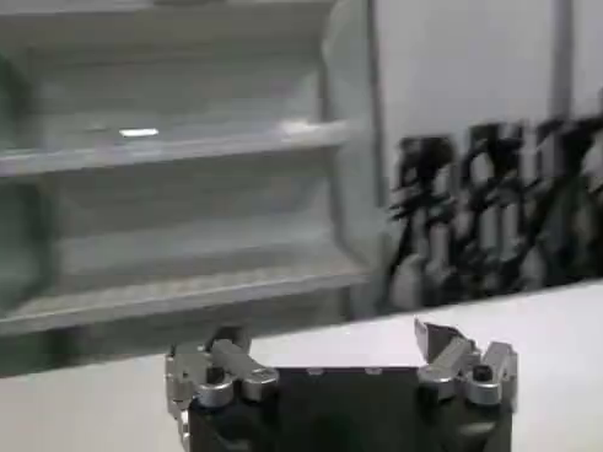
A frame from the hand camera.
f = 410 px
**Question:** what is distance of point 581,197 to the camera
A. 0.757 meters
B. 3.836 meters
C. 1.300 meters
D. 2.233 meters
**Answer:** C

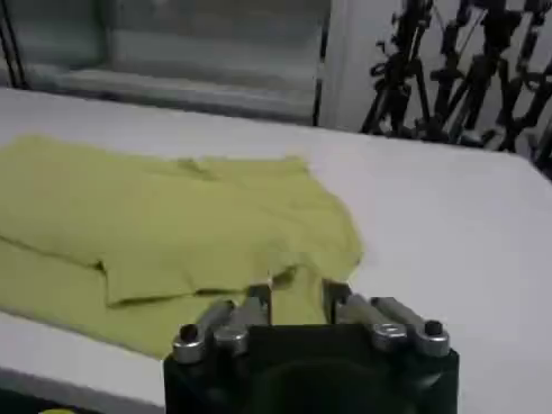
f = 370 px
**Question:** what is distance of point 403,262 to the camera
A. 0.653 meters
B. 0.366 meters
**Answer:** B

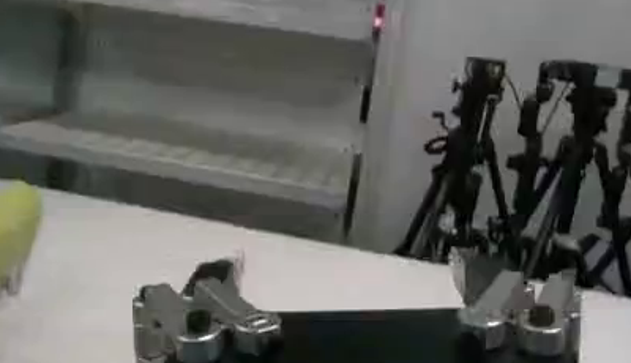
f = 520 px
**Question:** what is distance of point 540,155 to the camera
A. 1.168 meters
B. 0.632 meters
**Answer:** A

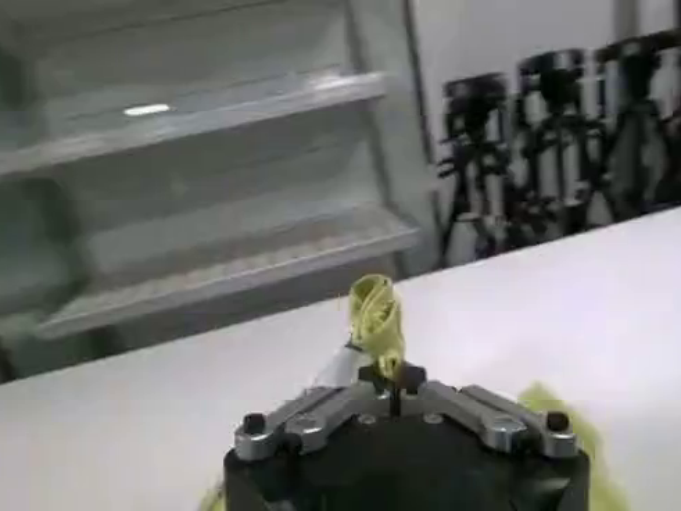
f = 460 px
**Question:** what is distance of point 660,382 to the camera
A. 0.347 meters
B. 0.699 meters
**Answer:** A

